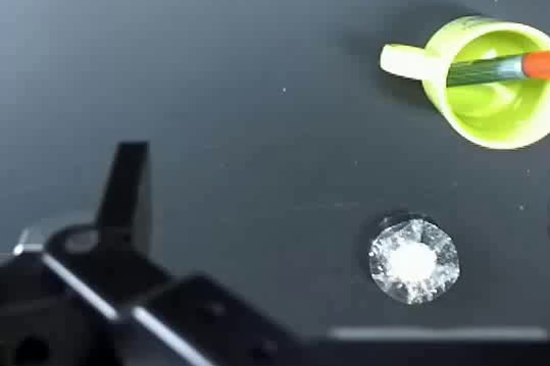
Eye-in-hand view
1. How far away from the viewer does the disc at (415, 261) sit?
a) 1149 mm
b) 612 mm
b
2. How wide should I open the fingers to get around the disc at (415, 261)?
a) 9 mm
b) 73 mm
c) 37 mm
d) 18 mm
b
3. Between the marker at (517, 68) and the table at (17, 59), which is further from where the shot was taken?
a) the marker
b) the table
b
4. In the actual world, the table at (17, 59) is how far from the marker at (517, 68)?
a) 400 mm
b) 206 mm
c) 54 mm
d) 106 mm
a
